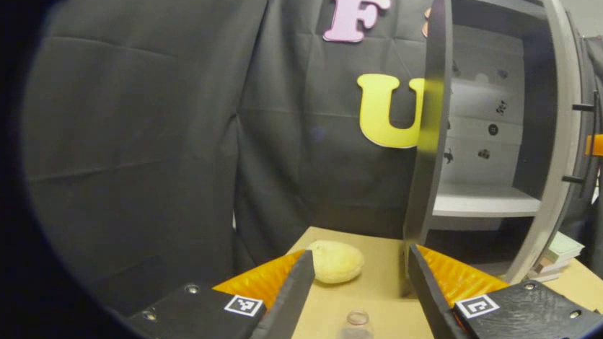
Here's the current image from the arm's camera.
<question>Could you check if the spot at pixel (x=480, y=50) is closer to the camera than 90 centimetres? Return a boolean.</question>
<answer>True</answer>
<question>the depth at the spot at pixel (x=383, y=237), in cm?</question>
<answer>92.6</answer>
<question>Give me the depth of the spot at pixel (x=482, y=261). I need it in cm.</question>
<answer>45.2</answer>
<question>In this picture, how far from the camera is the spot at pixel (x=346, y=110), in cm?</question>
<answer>85.3</answer>
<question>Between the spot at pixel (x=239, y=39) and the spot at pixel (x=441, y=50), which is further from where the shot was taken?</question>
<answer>spot at pixel (x=239, y=39)</answer>
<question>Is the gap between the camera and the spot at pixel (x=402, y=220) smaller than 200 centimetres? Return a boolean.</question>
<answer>True</answer>
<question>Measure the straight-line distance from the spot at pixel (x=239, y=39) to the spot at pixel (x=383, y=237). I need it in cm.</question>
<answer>116.6</answer>
